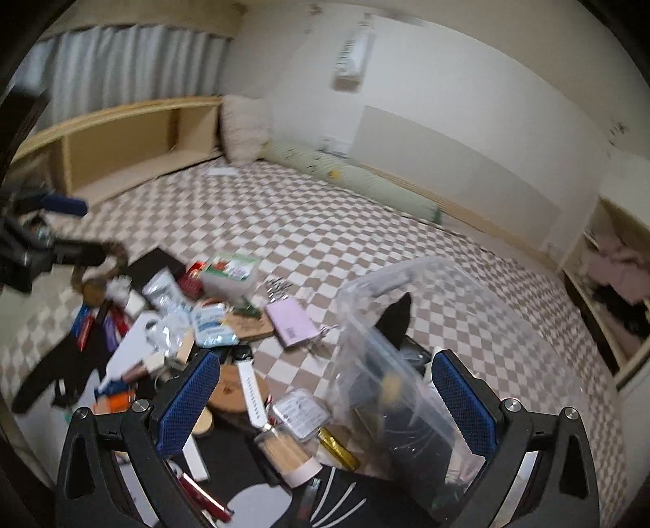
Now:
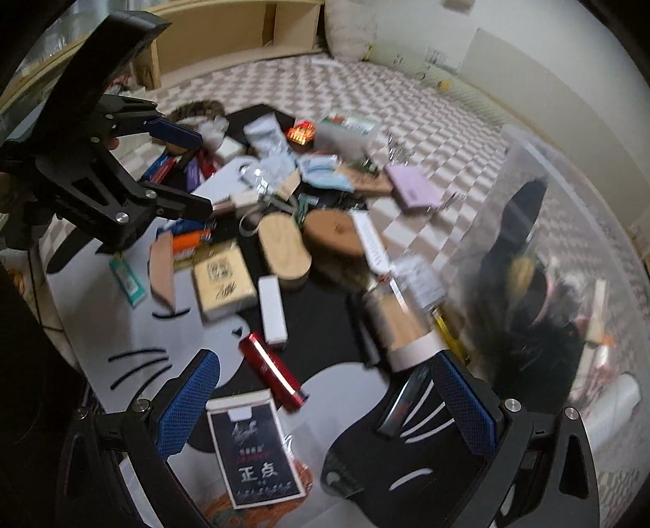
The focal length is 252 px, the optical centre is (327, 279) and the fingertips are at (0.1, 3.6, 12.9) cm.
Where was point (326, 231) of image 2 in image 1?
[216, 393]
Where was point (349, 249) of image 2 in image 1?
[235, 408]
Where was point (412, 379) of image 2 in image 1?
[309, 489]
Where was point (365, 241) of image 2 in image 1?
[248, 397]
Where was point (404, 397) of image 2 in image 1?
[305, 503]
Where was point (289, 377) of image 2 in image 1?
[217, 500]
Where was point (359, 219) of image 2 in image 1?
[244, 372]
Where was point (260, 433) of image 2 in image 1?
out of view
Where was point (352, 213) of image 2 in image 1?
[239, 365]
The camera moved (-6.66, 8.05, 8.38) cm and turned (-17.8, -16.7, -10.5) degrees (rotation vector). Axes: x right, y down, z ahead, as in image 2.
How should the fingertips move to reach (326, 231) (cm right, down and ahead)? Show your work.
Match in image 1: (216, 393)
Lens distortion: too large to triangulate
Estimated depth ≈ 25.4 cm
Right of the camera = (x - centre x) × depth / focal length = (326 - 327) × 25.4 / 252 = -0.1 cm
Down from the camera = (y - centre y) × depth / focal length = (231 - 279) × 25.4 / 252 = -4.8 cm
Offset = (right, down, depth) - fingertips = (-0.1, -4.8, 25.4) - (0.1, 3.6, 12.9) = (-0.2, -8.4, 12.5) cm
Would the fingertips close on that exact spot? no
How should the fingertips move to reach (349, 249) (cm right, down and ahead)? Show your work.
Match in image 1: (235, 408)
Lens distortion: too large to triangulate
Estimated depth ≈ 23.9 cm
Right of the camera = (x - centre x) × depth / focal length = (349 - 327) × 23.9 / 252 = 2.1 cm
Down from the camera = (y - centre y) × depth / focal length = (249 - 279) × 23.9 / 252 = -2.8 cm
Offset = (right, down, depth) - fingertips = (2.1, -2.8, 23.9) - (0.1, 3.6, 12.9) = (2.0, -6.4, 11.0) cm
Would the fingertips close on that exact spot? no
